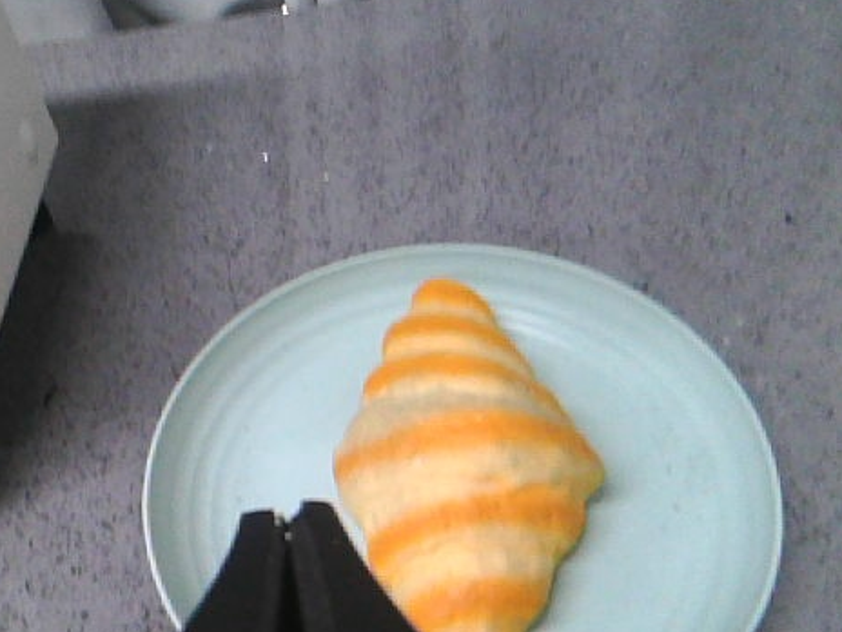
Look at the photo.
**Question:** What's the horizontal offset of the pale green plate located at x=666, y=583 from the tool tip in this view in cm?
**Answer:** right 12.0 centimeters

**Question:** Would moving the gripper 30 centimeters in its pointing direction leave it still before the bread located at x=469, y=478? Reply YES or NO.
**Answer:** NO

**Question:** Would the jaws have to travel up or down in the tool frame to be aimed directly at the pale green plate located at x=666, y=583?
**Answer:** down

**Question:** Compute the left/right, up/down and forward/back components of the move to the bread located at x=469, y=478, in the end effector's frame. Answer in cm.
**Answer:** right 5.5 centimeters; down 6.5 centimeters; forward 13.7 centimeters

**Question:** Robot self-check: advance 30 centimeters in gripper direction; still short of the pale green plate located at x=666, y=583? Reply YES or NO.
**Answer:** NO

